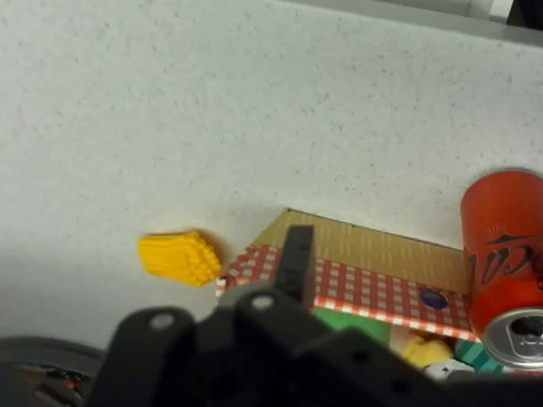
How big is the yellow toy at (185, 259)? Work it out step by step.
Real size ≈ 6.0 cm
Edges: (143, 263), (216, 257)
Apparent size = sqrt((216 - 143)^2 + (263 - 257)^2) = 73 px
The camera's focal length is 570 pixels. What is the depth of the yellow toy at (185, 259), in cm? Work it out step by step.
Distance from the camera = focal length * real size / apparent size = 570 * 6.0 / 73 = 46.8 cm
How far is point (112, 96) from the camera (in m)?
0.391
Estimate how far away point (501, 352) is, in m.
0.325
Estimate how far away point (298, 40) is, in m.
0.352
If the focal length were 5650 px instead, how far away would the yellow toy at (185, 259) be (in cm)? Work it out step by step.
Distance from the camera = focal length * real size / apparent size = 5650 * 6.0 / 73 = 464.4 cm
